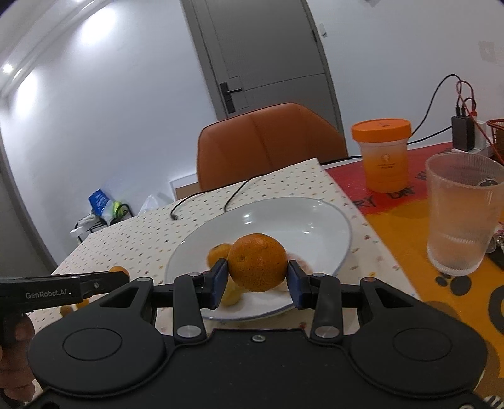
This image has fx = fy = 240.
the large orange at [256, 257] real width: 3 cm
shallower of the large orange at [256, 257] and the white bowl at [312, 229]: the large orange
